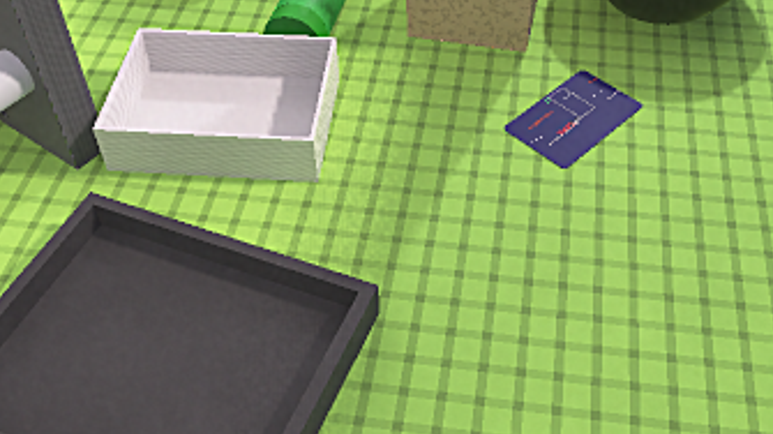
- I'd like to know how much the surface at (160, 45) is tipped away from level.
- 89 deg
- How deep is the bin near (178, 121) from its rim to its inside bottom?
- 34 millimetres
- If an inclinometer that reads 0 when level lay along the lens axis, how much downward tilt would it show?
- 50 deg
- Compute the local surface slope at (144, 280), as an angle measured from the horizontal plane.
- 0 deg
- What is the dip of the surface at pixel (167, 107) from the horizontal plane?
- 0 deg
